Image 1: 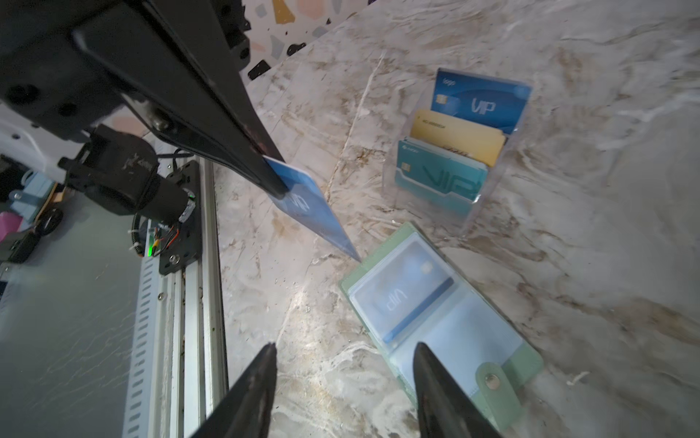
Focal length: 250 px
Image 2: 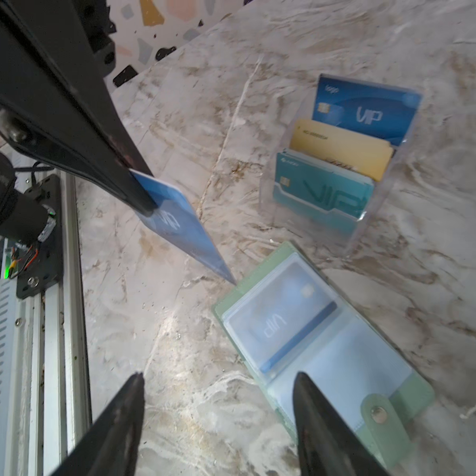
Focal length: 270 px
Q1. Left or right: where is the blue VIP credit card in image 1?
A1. right

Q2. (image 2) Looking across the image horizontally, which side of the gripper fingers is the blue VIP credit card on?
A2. right

